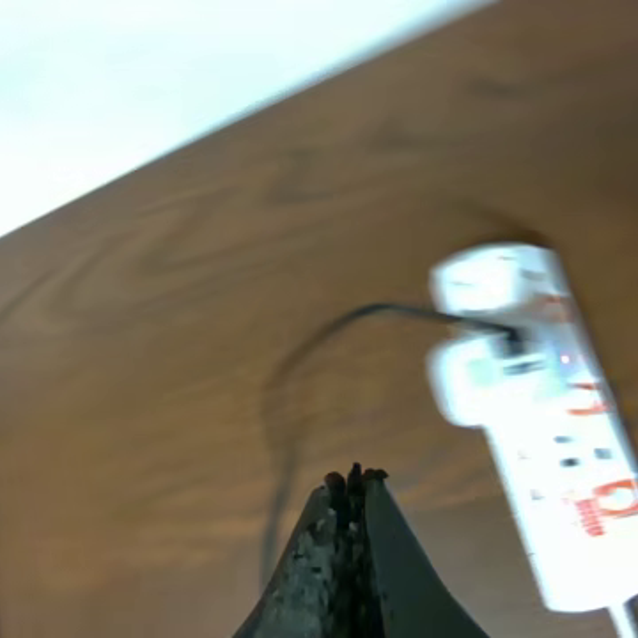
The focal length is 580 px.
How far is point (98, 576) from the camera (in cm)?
45.0
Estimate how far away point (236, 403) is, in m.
0.445
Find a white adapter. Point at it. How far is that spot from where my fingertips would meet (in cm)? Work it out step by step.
Where the fingertips would meet: at (326, 527), depth ≈ 9.5 cm
White adapter: at (532, 396), depth ≈ 31.1 cm
Ahead = object depth - fingertip depth = 31.1 - 9.5 = 21.6 cm
Right of the fingertips ≈ 11.1 cm
Down from the fingertips ≈ 0.8 cm
Distance = sqrt(ahead^2 + right^2 + down^2) = sqrt(21.6^2 + 11.1^2 + 0.8^2) = 24.3 cm
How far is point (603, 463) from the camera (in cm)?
31.8
